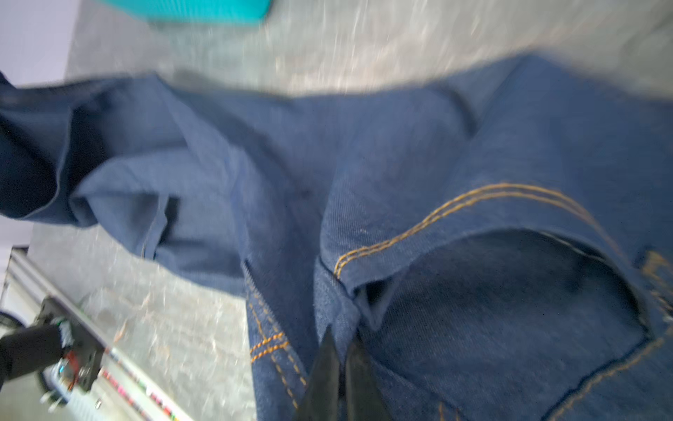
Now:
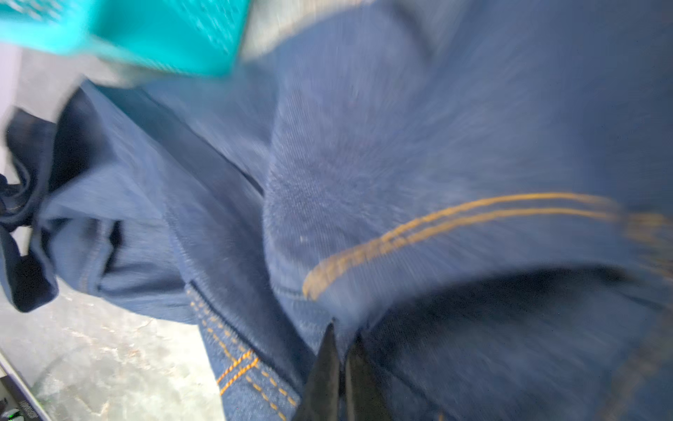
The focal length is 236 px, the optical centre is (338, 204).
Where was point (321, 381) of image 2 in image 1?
on the gripper
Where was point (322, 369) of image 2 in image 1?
on the gripper
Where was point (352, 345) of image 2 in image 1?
on the gripper
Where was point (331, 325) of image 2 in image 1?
on the gripper
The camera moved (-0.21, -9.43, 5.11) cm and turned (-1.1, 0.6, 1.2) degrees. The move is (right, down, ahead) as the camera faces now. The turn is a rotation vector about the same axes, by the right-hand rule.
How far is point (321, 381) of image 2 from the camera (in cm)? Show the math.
Match in image 1: it moves with the camera, so can't triangulate
Estimated depth: about 6.3 cm
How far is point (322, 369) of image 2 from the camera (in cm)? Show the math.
Match in image 1: it moves with the camera, so can't triangulate
Estimated depth: about 6.7 cm
